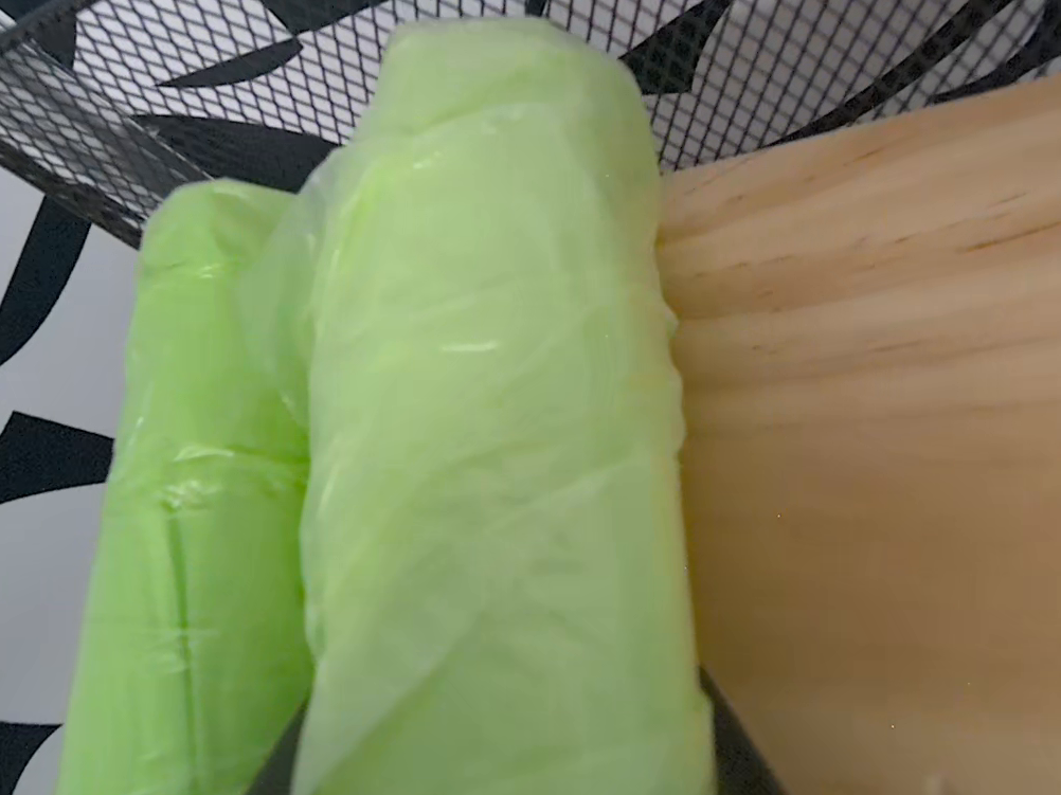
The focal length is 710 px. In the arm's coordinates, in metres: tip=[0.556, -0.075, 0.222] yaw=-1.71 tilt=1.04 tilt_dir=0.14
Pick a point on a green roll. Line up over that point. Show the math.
Green roll: at (488, 412)
Spot straight below the gripper: (500, 708)
Error right in the image ≈ 0.013 m
Error up in the image ≈ 0.027 m
Image right, in the arm's axes = (cos(yaw), sin(yaw)) = (cos(-1.71), sin(-1.71)) = (-0.139, -0.990)
Image up, in the arm's axes = (-sin(yaw), cos(yaw)) = (0.990, -0.139)
Move = error right × image right + error up × image up = 0.013 × (-0.139, -0.990) + 0.027 × (0.990, -0.139) = (0.025, -0.017) m
Goal = tip + move = (0.556, -0.075) + (0.025, -0.017) = (0.581, -0.092) m
Distance to move = √(0.025² + (-0.017)²) = 0.030 m
Lined up to begin with (within 0.02 m)? 0.030 ≥ 0.02, so no
